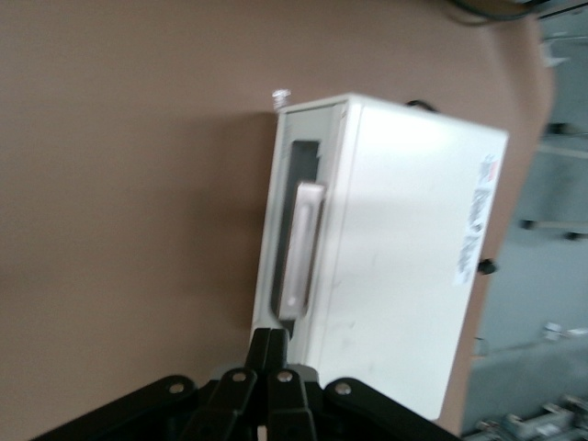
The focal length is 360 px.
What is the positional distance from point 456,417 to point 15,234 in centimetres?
88.9

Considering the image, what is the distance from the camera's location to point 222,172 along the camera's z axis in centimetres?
48.0

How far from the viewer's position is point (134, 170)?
434mm

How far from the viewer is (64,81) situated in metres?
0.387

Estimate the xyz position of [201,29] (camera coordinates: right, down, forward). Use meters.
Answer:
(-0.119, -0.236, 0.434)

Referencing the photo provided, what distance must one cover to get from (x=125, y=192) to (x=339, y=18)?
38.0cm

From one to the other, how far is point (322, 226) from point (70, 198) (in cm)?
30.3

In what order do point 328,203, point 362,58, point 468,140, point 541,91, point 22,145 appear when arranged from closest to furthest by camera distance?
point 328,203 → point 468,140 → point 22,145 → point 362,58 → point 541,91

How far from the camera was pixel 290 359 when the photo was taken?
14.71 inches

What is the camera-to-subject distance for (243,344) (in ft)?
1.792

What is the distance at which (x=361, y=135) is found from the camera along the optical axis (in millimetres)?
312

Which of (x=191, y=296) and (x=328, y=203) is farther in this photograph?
(x=191, y=296)

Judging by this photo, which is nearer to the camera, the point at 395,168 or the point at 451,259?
the point at 395,168

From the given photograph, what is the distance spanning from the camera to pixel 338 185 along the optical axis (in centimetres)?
31.6

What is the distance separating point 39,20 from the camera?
1.208ft

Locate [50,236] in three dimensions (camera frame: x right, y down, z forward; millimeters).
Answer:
(-290, 18, 411)

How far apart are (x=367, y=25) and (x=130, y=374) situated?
60.5 cm
